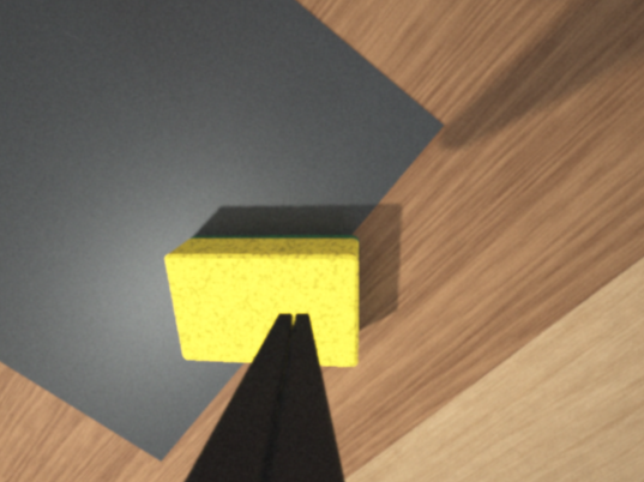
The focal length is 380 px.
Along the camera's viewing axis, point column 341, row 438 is 29.1 centimetres out.
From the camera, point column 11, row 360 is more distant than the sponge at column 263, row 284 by 8.8 centimetres.
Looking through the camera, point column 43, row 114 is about 23.3 centimetres away.
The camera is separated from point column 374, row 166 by 22.3 centimetres.
